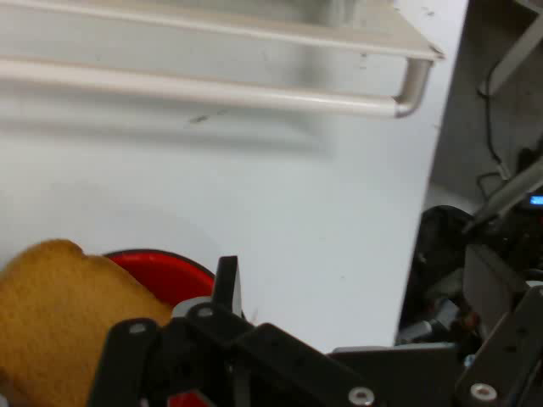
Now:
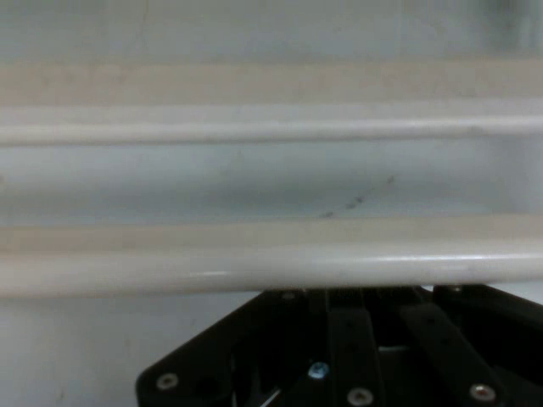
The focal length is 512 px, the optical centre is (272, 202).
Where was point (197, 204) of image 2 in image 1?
[149, 96]
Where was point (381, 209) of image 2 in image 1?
[244, 110]
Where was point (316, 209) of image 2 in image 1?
[211, 106]
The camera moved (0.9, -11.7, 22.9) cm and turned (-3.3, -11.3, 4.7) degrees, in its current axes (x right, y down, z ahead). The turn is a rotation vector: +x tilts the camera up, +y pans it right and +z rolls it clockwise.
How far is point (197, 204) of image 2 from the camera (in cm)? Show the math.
Match in image 1: (149, 96)
Lens distortion: small
Without the rotation = (149, 96) rotated by (3.3, 11.3, -4.7) degrees = (242, 75)
Disparity in y = 75 - 204 = -129 px
Pixels from centre = 75 - 202 = -127 px
Depth = (focal length * move down - pixels from centre * move ahead) / disparity = (512 * (-11.7) - (-127) * 22.9) / (-129) = (-5990.4 - (-2908.3)) / (-129) = -3082.1 / (-129) = 23.9 cm
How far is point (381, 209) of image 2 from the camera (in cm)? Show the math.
Match in image 1: (244, 110)
Lens distortion: small
Without the rotation = (244, 110) rotated by (3.3, 11.3, -4.7) degrees = (337, 77)
Disparity in y = 77 - 209 = -132 px
Pixels from centre = 77 - 202 = -125 px
Depth = (focal length * move down - pixels from centre * move ahead) / disparity = (512 * (-11.7) - (-125) * 22.9) / (-132) = (-5990.4 - (-2862.5)) / (-132) = -3127.9 / (-132) = 23.7 cm
